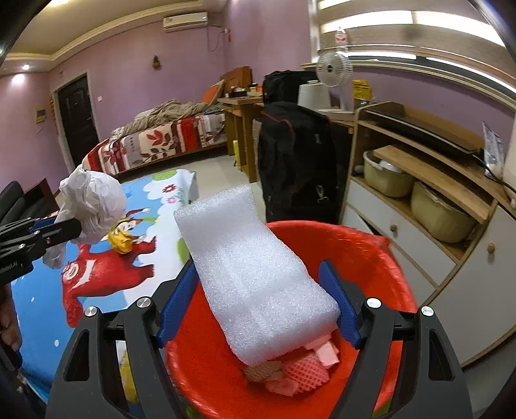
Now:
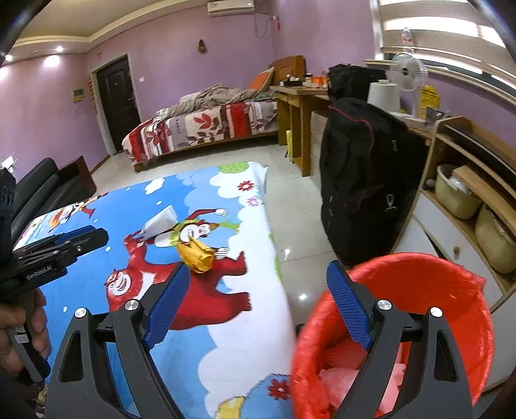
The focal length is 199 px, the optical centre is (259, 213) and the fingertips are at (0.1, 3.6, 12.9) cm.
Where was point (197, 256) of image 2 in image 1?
[120, 240]
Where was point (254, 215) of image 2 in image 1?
[170, 210]
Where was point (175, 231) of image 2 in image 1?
[112, 228]
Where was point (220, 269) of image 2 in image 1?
[138, 250]
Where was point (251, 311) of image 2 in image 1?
[153, 277]
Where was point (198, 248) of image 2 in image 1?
[122, 234]
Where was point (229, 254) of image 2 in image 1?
[145, 239]
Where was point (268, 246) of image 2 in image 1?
[175, 232]
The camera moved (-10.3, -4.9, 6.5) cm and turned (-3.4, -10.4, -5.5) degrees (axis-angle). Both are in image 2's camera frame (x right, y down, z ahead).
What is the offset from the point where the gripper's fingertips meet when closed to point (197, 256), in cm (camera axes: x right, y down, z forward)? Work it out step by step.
Same point in image 1: (120, 240)
Lens distortion: noticeable, but triangulation still works here
Corrected for the turn = (120, 240) rotated by (3.4, 10.4, 5.5) degrees = (167, 216)
Disparity in y = 216 - 256 = -40 px
Pixels from centre = 216 - 213 = 3 px
Depth = (focal length * move down - pixels from centre * move ahead) / disparity = (199 * (-4.9) - 3 * 6.5) / (-40) = (-975.1 - 19.5) / (-40) = -994.6 / (-40) = 24.9 cm
Right of the camera ≈ -8.1 cm
Down from the camera ≈ 5.6 cm
Offset = (right, down, depth) - fingertips = (-8.1, 5.6, 24.9) - (0.1, 3.6, 12.9) = (-8.2, 2.0, 12.0) cm
Is that point where the fingertips would close? no
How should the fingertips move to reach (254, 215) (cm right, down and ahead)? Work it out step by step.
Same point in image 1: (170, 210)
Lens distortion: too large to triangulate
Depth by eye ≈ 35.1 cm
Right of the camera = (x - centre x) * depth / focal length = (254 - 259) * 35.1 / 199 = -0.9 cm
Down from the camera = (y - centre y) * depth / focal length = (215 - 213) * 35.1 / 199 = 0.4 cm
Offset = (right, down, depth) - fingertips = (-0.9, 0.4, 35.1) - (0.1, 3.6, 12.9) = (-1.0, -3.2, 22.2) cm
Is that point where the fingertips would close? no
